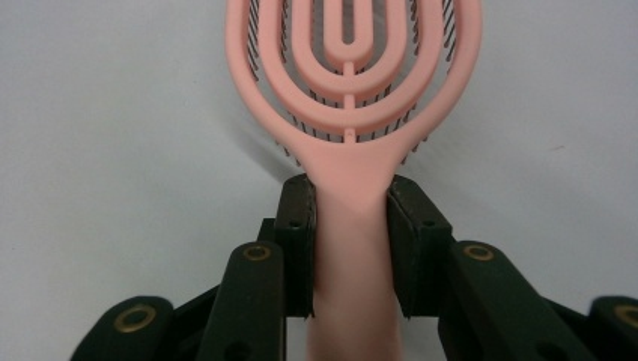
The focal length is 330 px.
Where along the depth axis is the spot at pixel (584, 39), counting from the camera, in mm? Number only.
131
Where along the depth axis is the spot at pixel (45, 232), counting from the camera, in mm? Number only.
112
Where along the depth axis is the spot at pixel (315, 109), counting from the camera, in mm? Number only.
75
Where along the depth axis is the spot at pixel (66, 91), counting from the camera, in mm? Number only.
128
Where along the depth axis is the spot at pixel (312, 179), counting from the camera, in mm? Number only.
78
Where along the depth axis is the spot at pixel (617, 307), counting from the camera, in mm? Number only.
56
